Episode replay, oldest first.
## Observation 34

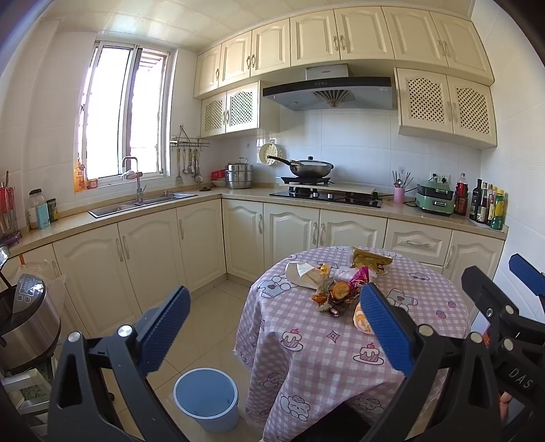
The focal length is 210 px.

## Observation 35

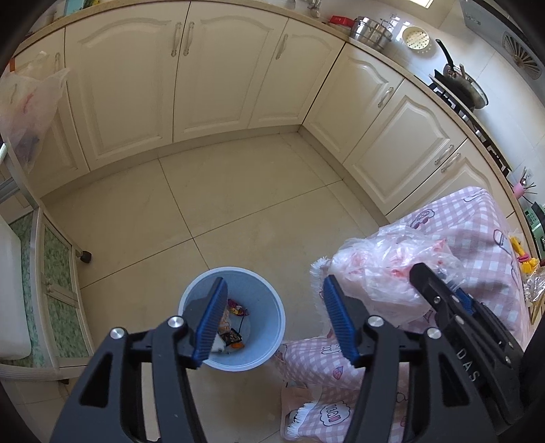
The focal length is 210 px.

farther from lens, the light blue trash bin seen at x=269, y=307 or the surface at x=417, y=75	surface at x=417, y=75
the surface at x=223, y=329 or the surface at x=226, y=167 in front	surface at x=223, y=329
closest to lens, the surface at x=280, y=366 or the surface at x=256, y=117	surface at x=280, y=366
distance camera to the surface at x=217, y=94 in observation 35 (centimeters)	77.3
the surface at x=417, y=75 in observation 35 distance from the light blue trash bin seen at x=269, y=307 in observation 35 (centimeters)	166.3
